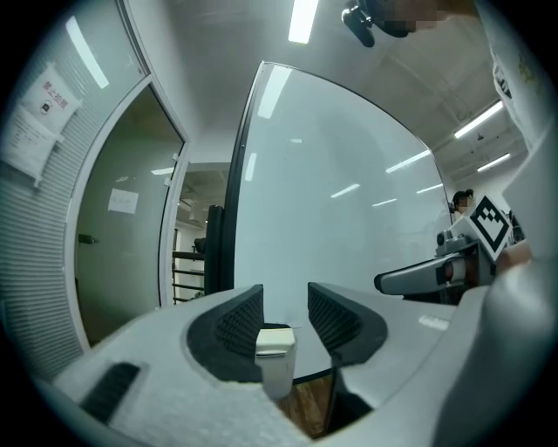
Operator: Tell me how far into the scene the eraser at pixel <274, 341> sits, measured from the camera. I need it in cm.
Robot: 11.1 cm.
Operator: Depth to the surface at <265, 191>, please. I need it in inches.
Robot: 7.9 in.
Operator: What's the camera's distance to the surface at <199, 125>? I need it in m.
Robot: 1.396 m.
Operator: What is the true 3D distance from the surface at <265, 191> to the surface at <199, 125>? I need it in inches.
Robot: 81.9 in.
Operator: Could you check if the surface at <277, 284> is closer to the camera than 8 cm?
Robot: No.
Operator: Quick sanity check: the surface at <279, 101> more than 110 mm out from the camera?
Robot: Yes.
